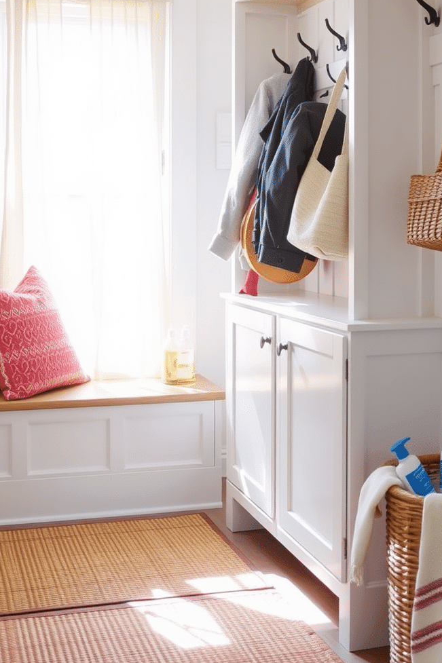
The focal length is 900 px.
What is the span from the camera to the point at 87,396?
11.8 feet

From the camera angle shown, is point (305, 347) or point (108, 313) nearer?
point (305, 347)

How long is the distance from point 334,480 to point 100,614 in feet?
2.67

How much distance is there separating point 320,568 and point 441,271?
0.92 metres

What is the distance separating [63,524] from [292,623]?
123 cm

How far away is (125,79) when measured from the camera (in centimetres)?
393

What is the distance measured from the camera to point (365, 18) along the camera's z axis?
8.01 ft

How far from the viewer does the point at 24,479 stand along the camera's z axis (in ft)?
11.6

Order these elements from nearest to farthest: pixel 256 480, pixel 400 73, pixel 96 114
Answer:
pixel 400 73, pixel 256 480, pixel 96 114

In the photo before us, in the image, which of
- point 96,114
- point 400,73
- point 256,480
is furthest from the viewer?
point 96,114

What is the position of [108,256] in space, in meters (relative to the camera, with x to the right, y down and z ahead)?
(-0.49, -0.33, 3.96)

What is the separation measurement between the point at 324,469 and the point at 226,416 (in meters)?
1.08

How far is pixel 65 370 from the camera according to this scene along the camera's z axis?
145 inches

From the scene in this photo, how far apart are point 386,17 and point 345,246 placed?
0.65m

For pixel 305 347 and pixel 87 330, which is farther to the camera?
pixel 87 330

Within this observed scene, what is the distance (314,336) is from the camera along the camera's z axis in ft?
8.61

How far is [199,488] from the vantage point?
377cm

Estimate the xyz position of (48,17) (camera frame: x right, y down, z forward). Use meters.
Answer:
(-0.74, -1.35, 3.81)

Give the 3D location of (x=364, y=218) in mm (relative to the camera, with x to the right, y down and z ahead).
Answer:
(398, -313, 2500)

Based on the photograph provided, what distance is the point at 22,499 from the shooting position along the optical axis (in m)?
3.54

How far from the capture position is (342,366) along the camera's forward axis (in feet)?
8.04

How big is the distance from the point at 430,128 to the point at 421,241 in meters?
0.44

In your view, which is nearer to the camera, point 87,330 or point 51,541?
point 51,541
